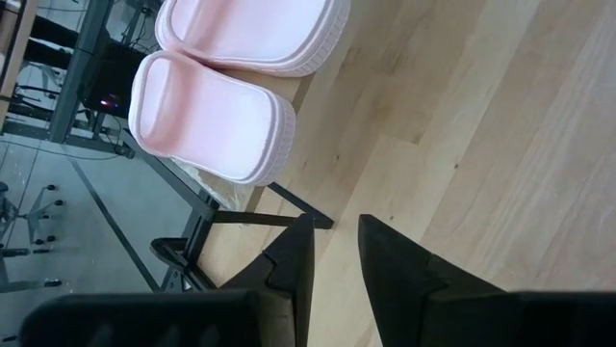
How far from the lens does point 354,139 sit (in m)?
0.387

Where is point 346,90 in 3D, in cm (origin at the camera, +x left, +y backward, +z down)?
(-4.6, -40.6, -11.2)

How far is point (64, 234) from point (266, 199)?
12.019 feet

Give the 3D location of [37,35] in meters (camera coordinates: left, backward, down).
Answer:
(1.821, -2.054, -0.939)

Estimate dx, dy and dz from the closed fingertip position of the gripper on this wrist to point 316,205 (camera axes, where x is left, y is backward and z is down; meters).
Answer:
(0.003, -0.296, 0.019)

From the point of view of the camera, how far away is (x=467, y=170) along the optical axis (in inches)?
12.12

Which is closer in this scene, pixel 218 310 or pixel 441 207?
pixel 218 310

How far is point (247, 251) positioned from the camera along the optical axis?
46.7cm

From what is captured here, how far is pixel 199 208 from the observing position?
0.806 feet

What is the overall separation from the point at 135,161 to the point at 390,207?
264.4cm

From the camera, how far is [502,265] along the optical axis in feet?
0.914

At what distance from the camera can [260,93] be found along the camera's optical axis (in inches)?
8.98

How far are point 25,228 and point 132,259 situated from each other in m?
1.978

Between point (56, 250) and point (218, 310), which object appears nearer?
point (218, 310)

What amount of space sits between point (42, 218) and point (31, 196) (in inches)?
23.05

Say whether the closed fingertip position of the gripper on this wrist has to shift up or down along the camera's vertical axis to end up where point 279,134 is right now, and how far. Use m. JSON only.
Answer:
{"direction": "up", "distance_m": 0.049}

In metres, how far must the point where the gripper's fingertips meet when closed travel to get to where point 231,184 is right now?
0.187

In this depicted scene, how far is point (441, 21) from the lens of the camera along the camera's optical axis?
345 millimetres

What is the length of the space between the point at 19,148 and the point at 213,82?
4653 millimetres

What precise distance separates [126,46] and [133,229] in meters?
1.317

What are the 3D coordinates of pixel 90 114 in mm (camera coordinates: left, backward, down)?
(1618, -2273, -458)

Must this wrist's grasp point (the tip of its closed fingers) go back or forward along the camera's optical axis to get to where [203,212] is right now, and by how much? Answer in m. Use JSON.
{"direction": "forward", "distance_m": 0.134}

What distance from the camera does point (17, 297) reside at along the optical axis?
3235 millimetres

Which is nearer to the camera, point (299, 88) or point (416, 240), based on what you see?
point (299, 88)

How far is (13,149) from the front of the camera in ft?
11.596

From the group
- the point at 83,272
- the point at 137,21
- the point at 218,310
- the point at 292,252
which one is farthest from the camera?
the point at 83,272

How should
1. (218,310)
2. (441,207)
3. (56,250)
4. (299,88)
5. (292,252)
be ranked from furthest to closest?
(56,250) > (441,207) > (299,88) > (292,252) > (218,310)
